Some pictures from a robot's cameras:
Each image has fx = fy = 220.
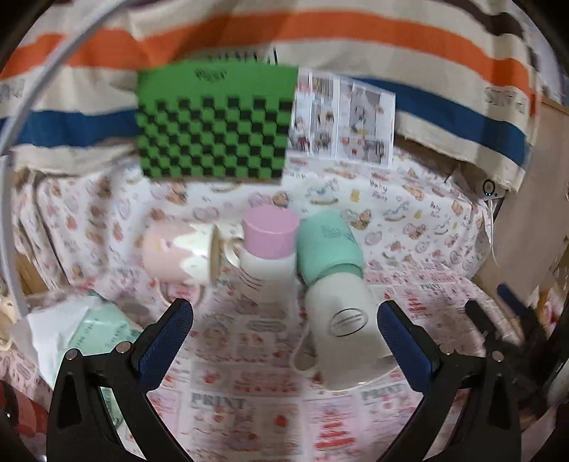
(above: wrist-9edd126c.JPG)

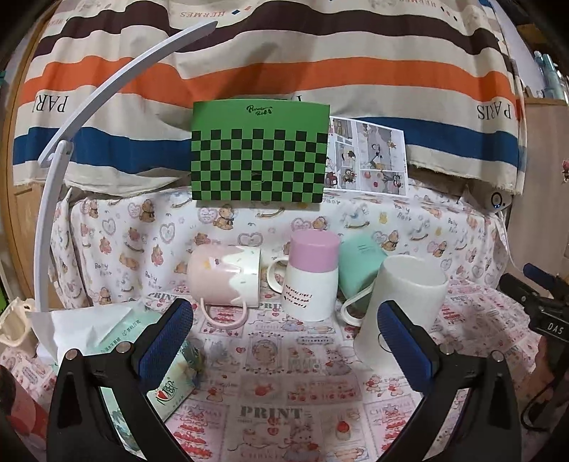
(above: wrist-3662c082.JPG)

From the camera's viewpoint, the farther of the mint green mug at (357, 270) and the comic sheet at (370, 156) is the comic sheet.
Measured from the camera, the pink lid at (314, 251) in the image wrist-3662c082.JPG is 24.8 cm away.
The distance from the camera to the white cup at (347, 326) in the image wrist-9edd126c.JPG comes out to 17.3 cm.
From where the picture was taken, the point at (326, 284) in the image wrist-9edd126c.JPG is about 22.4 cm away.
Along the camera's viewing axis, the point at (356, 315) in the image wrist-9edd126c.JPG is 17.8 cm out.
